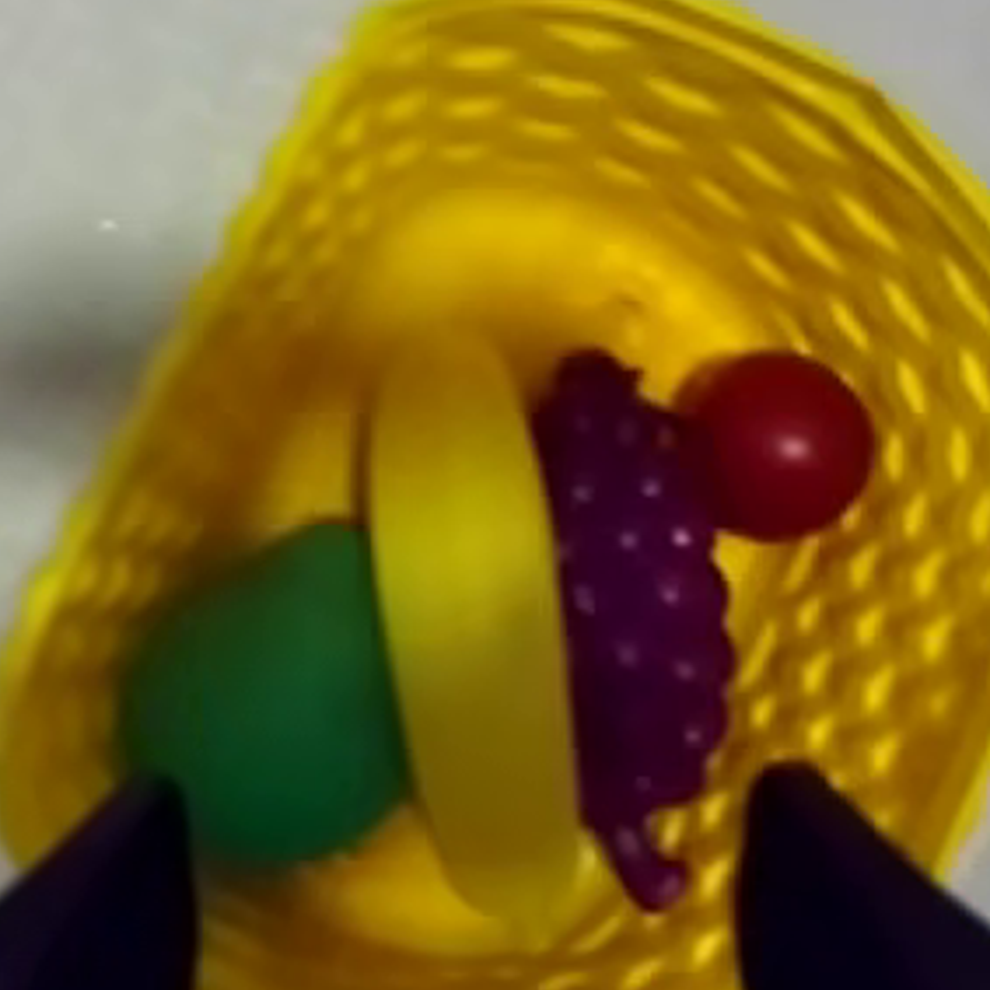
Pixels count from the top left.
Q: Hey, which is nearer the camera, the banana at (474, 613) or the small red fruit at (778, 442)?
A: The banana.
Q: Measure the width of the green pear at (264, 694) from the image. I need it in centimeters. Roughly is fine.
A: 6 centimeters.
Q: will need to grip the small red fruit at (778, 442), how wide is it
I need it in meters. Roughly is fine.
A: 0.04 meters.
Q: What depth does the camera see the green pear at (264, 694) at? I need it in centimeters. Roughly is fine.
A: 26 centimeters.
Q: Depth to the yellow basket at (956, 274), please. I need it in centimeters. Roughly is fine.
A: 28 centimeters.
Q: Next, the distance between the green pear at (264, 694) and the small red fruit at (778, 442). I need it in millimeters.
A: 130 millimeters.
